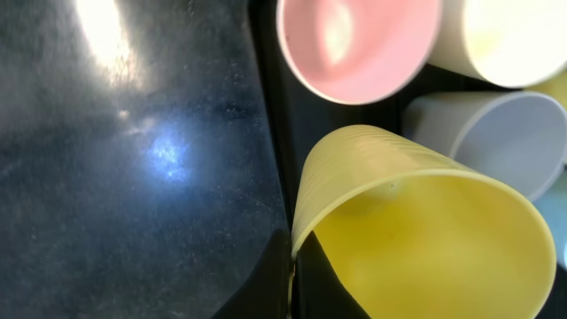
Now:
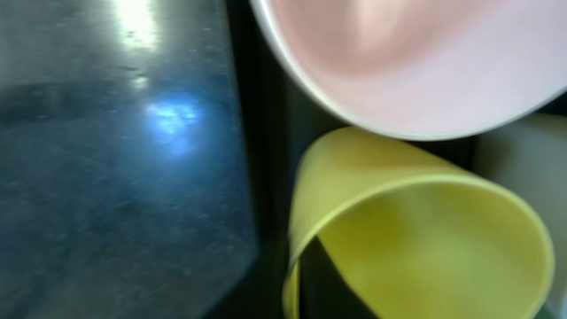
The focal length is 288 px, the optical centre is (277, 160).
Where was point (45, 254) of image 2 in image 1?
[128, 236]
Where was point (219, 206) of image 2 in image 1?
[246, 183]
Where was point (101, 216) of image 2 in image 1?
[167, 202]
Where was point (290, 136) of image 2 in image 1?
[288, 128]
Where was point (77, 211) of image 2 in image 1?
[150, 200]
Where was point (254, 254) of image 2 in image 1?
[274, 216]
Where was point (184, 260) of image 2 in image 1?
[226, 227]
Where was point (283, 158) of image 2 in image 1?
[285, 143]
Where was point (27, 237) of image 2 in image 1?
[116, 225]
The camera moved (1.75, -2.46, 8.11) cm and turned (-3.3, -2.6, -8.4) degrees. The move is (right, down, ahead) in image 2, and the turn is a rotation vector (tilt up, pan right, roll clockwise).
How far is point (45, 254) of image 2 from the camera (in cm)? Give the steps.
Same point in image 1: (128, 236)
Lens distortion: small
With the camera's turn undone = (128, 236) rotated by (3.3, 2.6, 8.4) degrees = (138, 196)
Parallax in x = 138 - 45 = 93 px
Pixels from centre = 138 - 277 = -139 px
Depth = (focal length * move right - pixels from centre * move ahead) / parallax = (288 * 1.75 - (-139) * 8.11) / 93 = (504 - (-1127.29)) / 93 = 1631.29 / 93 = 17.5 cm
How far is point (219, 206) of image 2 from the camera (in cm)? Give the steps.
Same point in image 1: (246, 183)
Lens distortion: small
With the camera's turn undone = (246, 183) rotated by (3.3, 2.6, 8.4) degrees = (257, 163)
Parallax in y = 163 - 206 = -43 px
Pixels from centre = 163 - 160 = 3 px
Depth = (focal length * move down - pixels from centre * move ahead) / parallax = (288 * (-2.46) - 3 * 8.11) / (-43) = (-708.48 - 24.33) / (-43) = -732.81 / (-43) = 17.0 cm
